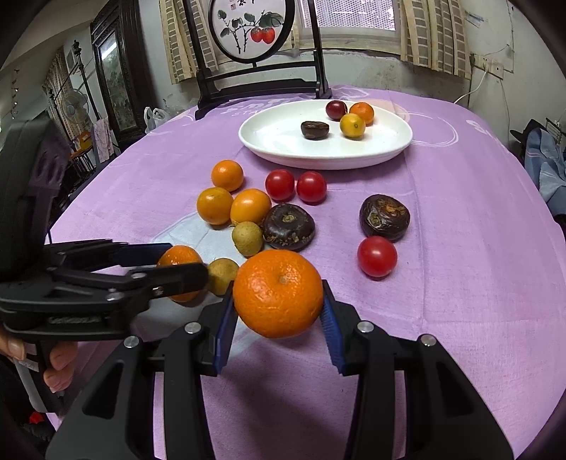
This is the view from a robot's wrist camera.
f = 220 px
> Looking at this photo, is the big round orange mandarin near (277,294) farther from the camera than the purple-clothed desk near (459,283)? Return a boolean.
False
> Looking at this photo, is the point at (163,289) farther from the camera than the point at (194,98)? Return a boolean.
False
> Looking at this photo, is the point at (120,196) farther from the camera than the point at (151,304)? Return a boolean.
True
